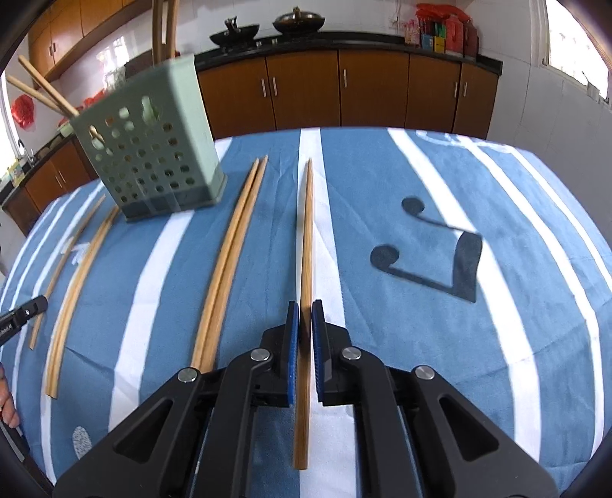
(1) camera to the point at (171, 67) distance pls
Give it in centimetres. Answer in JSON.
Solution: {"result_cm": 11.2}
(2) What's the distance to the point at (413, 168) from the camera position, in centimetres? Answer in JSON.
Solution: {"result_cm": 24.1}
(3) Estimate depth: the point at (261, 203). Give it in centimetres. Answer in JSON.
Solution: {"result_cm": 21.3}
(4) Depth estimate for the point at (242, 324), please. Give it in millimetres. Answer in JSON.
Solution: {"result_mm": 137}
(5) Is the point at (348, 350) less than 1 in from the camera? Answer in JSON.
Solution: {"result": false}
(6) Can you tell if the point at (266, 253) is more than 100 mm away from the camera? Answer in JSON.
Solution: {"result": true}
